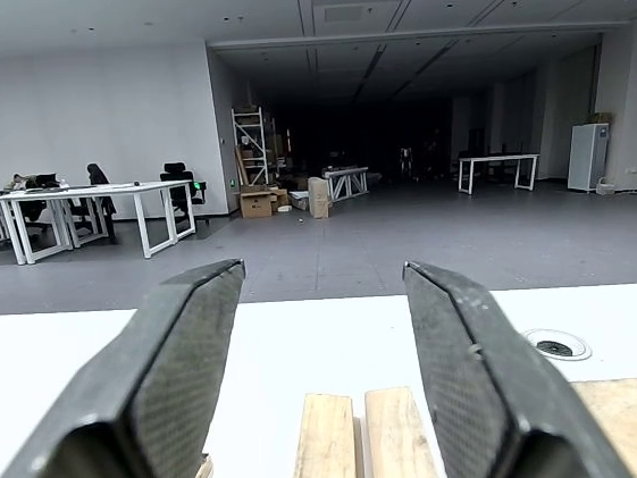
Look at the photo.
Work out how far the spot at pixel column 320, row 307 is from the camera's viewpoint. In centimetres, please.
about 44.5 centimetres
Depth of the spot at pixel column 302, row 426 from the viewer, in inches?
about 8.8 inches
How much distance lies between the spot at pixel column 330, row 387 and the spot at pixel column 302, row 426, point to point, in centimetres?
about 7.1 centimetres
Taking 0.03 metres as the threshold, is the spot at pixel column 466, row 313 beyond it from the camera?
yes
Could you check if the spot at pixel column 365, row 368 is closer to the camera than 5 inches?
no
